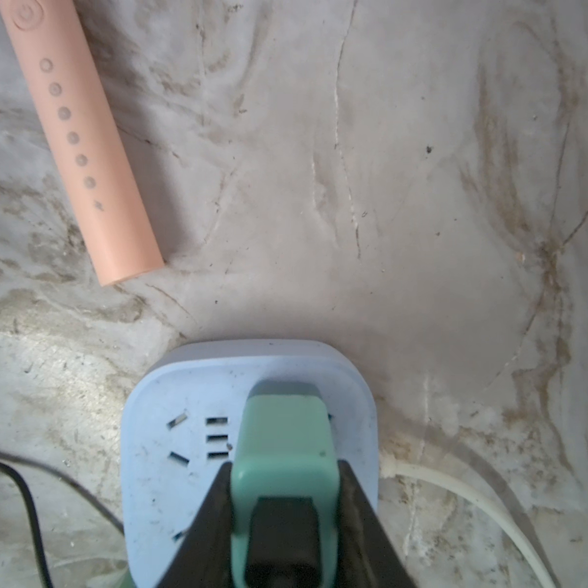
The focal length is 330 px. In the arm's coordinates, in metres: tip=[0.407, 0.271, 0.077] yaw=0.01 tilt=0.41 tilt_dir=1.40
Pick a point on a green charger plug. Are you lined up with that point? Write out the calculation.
Green charger plug: pixel (286, 448)
Spot straight below the gripper: (278, 402)
Error right in the image ≈ -0.002 m
Error up in the image ≈ 0.016 m, after correcting for the viewing angle (in raw pixels, the point is below the landing spot)
Image right, in the arm's axes = (cos(yaw), sin(yaw)) = (cos(0.01), sin(0.01)) = (1.000, 0.010)
Image up, in the arm's axes = (-sin(yaw), cos(yaw)) = (-0.010, 1.000)
Move = error right × image right + error up × image up = -0.002 × (1.000, 0.010) + 0.016 × (-0.010, 1.000) = (-0.002, 0.016) m
Target = tip + move = (0.407, 0.271) + (-0.002, 0.016) = (0.405, 0.287) m
Distance to move = √((-0.002)² + 0.016²) = 0.016 m
Lined up (within 0.02 m)? 0.016 < 0.02, so yes
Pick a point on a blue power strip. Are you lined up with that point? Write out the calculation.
Blue power strip: pixel (173, 458)
Spot straight below the gripper: (278, 402)
Error right in the image ≈ -0.040 m
Error up in the image ≈ -0.008 m
Image right, in the arm's axes = (cos(yaw), sin(yaw)) = (cos(0.01), sin(0.01)) = (1.000, 0.010)
Image up, in the arm's axes = (-sin(yaw), cos(yaw)) = (-0.010, 1.000)
Move = error right × image right + error up × image up = -0.040 × (1.000, 0.010) + (-0.008) × (-0.010, 1.000) = (-0.040, -0.008) m
Target = tip + move = (0.407, 0.271) + (-0.040, -0.008) = (0.367, 0.263) m
Distance to move = √((-0.040)² + (-0.008)²) = 0.041 m
Lined up (within 0.02 m)? 0.041 ≥ 0.02, so no
